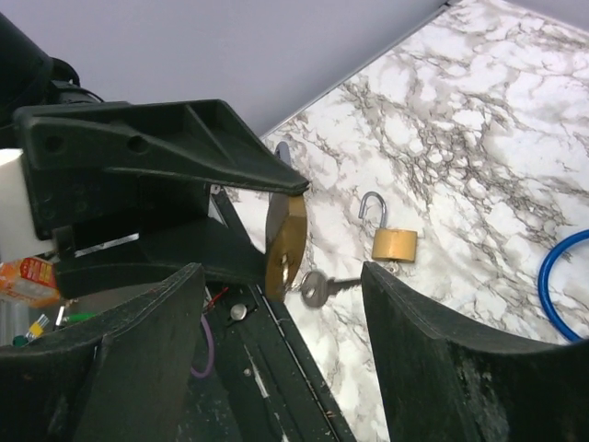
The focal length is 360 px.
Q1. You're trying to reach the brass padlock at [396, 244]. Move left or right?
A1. right

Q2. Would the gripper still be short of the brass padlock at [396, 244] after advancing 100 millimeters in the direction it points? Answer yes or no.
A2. yes

